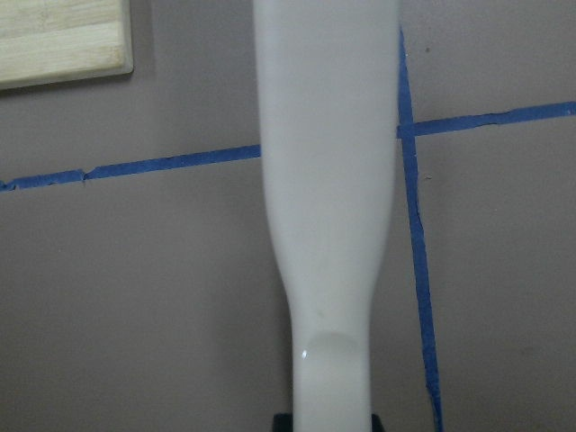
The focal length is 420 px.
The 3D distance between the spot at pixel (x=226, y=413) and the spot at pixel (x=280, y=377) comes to 5.6 cm.
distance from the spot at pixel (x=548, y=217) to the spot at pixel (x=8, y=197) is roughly 44.1 cm
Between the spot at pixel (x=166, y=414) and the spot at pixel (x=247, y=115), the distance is 25.8 cm.
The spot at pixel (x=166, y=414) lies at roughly 35.0 cm from the camera.
